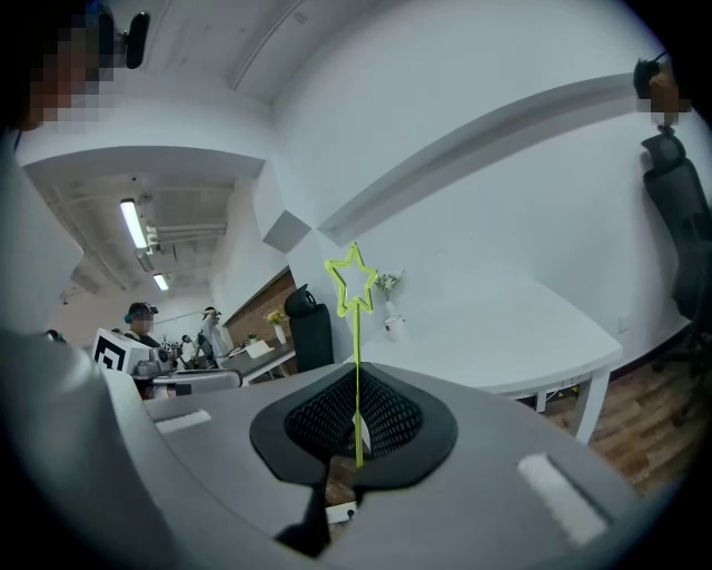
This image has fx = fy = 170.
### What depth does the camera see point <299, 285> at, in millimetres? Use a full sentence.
The camera is separated from point <299, 285> by 1232 millimetres.

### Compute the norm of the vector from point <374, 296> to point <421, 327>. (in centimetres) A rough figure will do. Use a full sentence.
The Euclidean distance from point <374, 296> to point <421, 327> measures 43 centimetres.

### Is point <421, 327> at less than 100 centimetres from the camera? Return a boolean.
True

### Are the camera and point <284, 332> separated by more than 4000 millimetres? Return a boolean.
False

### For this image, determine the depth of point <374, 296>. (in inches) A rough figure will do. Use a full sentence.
From the lens, point <374, 296> is about 42 inches away.

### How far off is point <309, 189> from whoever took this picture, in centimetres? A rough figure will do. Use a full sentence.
In camera coordinates, point <309, 189> has a depth of 101 centimetres.

